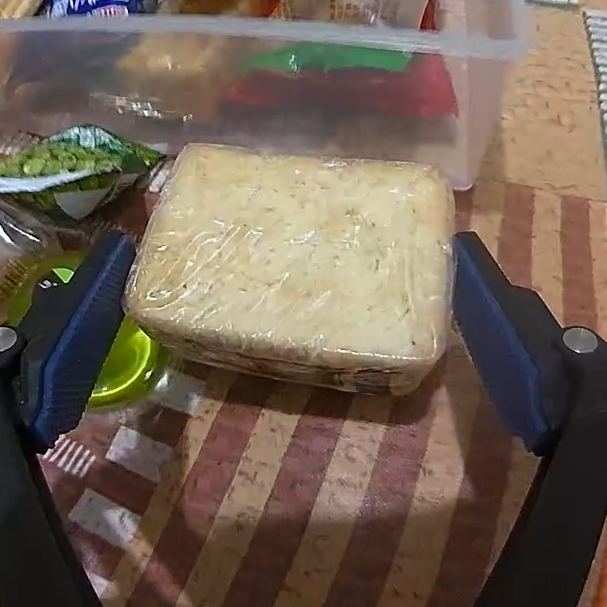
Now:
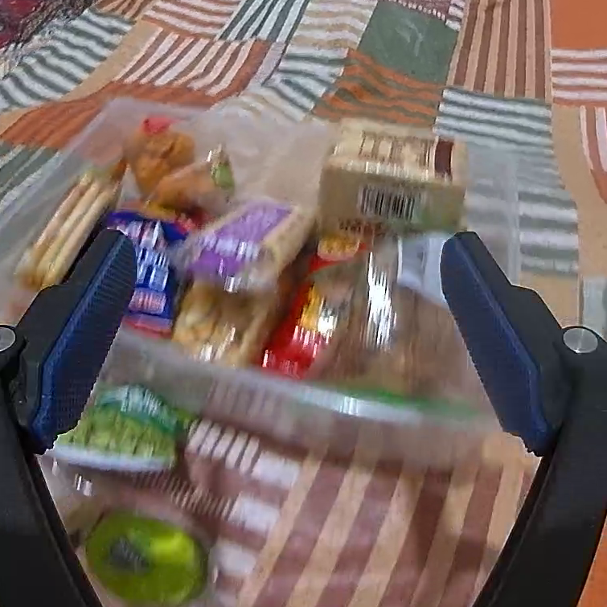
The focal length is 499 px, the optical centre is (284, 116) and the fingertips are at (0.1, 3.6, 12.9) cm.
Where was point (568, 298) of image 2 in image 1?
[572, 27]
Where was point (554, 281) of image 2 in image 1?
[555, 12]
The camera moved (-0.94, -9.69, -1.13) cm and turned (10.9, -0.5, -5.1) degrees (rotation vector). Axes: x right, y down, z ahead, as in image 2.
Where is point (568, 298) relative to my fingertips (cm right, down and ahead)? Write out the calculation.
In image 1: (572, 27)
Lens distortion: too large to triangulate
Depth by eye ~ 24.3 cm
Right of the camera ~ 16.6 cm
Down from the camera ~ 10.6 cm
From the fingertips = (right, down, depth) - fingertips = (16.6, 10.6, 24.3) - (0.1, 3.6, 12.9) = (16.5, 7.0, 11.4) cm
Between the fingers? no
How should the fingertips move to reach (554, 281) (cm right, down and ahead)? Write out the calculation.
In image 1: (555, 12)
Lens distortion: too large to triangulate
Depth by eye ~ 25.5 cm
Right of the camera ~ 16.1 cm
Down from the camera ~ 9.9 cm
From the fingertips = (right, down, depth) - fingertips = (16.1, 9.9, 25.5) - (0.1, 3.6, 12.9) = (16.0, 6.3, 12.6) cm
Between the fingers? no
